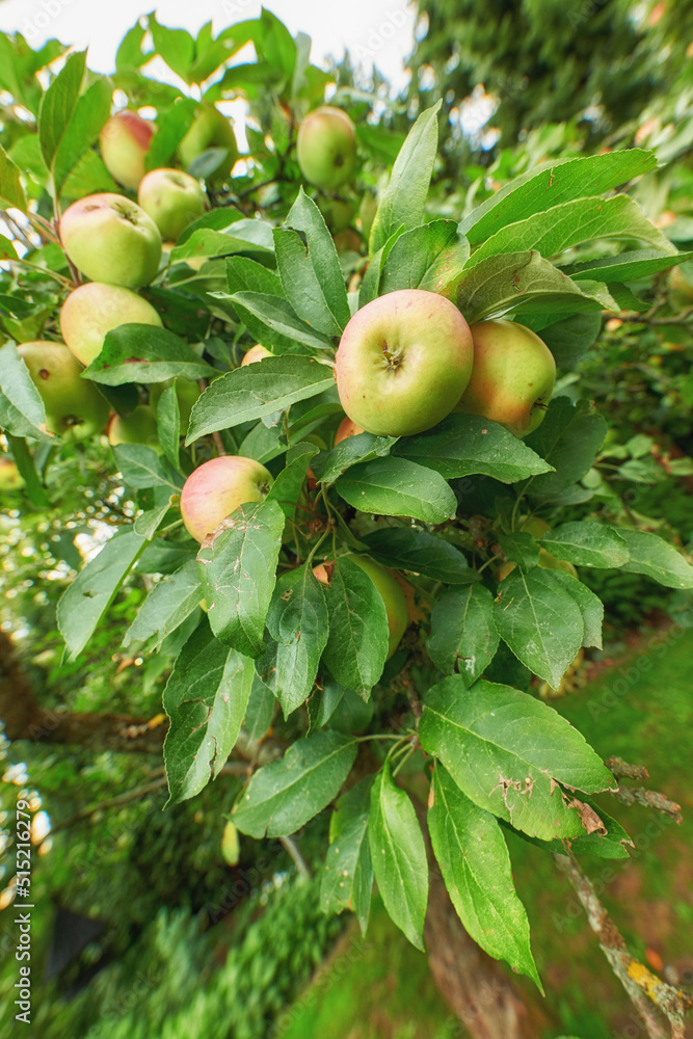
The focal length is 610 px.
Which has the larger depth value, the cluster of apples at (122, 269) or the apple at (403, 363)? cluster of apples
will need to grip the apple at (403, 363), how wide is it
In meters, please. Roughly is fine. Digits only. 0.06
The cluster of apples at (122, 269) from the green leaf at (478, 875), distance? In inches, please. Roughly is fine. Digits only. 15
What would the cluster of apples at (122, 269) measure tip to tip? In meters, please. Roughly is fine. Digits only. 0.23
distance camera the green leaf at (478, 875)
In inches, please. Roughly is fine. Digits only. 11
